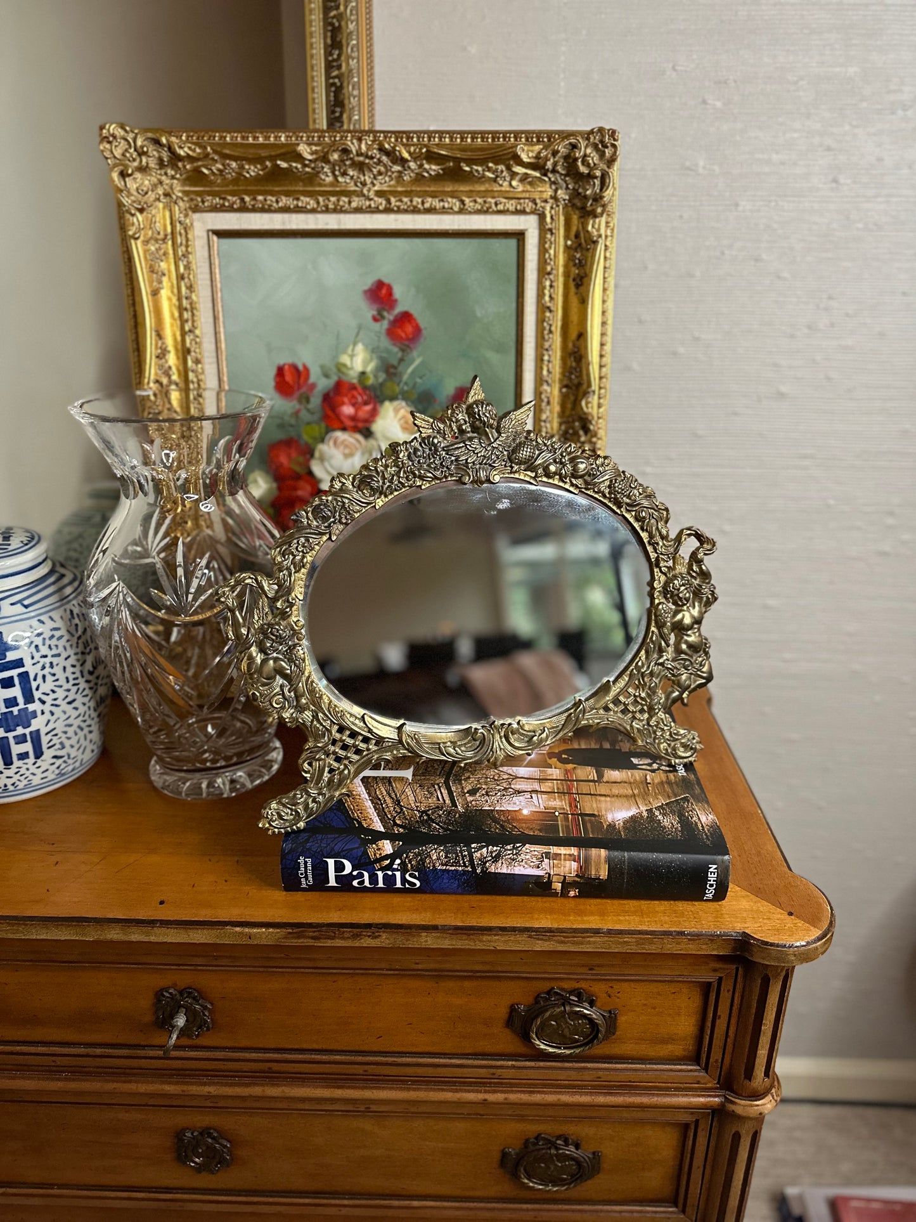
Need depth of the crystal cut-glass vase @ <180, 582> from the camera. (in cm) Around 92.8 centimeters.
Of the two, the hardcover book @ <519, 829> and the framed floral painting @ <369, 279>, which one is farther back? The farther one is the framed floral painting.
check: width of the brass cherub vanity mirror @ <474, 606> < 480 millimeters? yes
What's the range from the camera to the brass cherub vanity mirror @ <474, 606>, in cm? 86.6 centimeters.
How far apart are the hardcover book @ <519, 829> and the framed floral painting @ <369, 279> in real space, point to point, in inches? It's about 20.6 inches.
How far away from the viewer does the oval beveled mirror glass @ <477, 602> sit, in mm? Estimated at 865 millimeters.
